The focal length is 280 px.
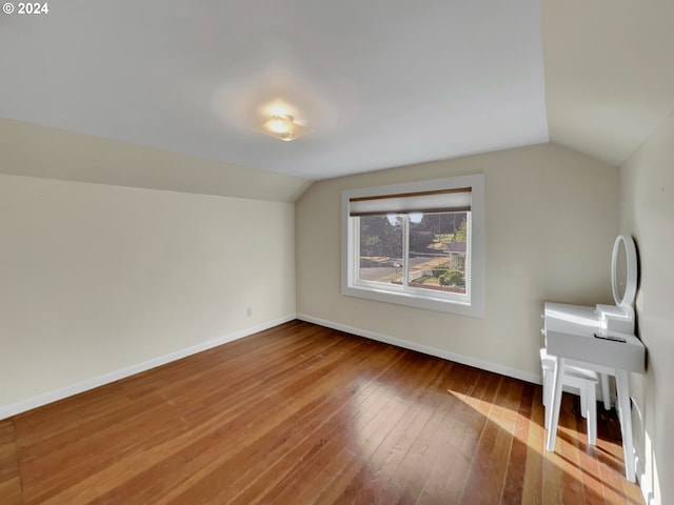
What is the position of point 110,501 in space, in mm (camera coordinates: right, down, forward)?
(-1224, 1343, 1518)

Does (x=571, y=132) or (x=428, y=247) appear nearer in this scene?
(x=571, y=132)

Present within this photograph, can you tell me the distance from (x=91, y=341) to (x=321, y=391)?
2.21 meters

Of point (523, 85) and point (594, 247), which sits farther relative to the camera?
point (594, 247)

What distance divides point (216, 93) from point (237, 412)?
2306mm

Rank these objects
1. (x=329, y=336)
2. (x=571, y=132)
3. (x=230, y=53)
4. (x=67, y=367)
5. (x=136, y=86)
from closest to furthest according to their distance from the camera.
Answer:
(x=230, y=53) → (x=136, y=86) → (x=571, y=132) → (x=67, y=367) → (x=329, y=336)

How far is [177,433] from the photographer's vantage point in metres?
2.04

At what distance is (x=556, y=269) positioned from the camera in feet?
8.18

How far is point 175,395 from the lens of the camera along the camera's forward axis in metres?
2.53

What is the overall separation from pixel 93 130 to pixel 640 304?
3.81m

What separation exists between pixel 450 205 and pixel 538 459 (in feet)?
7.32

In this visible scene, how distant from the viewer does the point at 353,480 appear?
5.35ft

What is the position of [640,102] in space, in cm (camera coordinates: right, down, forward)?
(137, -68, 127)

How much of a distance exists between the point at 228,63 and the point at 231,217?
2646 millimetres

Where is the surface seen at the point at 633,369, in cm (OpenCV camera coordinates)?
(165, 65, 157)

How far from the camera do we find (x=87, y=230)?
8.51 ft

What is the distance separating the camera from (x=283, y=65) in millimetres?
1320

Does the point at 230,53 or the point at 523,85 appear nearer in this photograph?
the point at 230,53

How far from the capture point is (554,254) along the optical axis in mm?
2492

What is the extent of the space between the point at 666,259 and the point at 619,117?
2.52 ft

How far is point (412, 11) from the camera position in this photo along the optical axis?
100 centimetres

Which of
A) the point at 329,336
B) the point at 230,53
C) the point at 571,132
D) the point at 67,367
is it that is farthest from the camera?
the point at 329,336

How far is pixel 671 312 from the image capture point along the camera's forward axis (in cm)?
120
